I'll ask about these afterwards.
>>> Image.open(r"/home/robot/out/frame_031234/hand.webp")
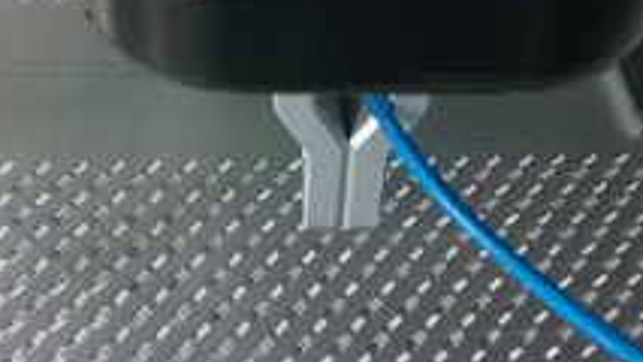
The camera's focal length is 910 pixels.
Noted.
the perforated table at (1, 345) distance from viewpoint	43.7 centimetres
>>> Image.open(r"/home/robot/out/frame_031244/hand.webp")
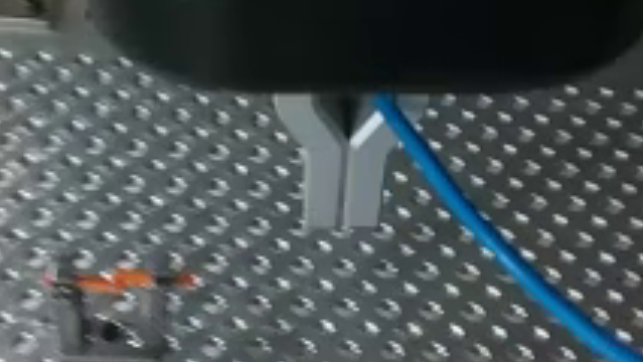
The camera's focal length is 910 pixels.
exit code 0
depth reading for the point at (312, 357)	40.5 centimetres
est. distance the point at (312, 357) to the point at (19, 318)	12.8 centimetres
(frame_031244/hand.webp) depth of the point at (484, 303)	43.3 centimetres
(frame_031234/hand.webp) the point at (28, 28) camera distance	54.2 centimetres
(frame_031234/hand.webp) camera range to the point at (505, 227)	52.2 centimetres
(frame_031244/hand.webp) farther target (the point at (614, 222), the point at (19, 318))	the point at (614, 222)
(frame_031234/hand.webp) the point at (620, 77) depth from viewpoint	59.4 centimetres
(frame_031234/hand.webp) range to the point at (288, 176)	51.7 centimetres
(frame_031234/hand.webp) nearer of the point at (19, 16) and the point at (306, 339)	the point at (306, 339)
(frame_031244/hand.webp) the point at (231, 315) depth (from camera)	40.7 centimetres
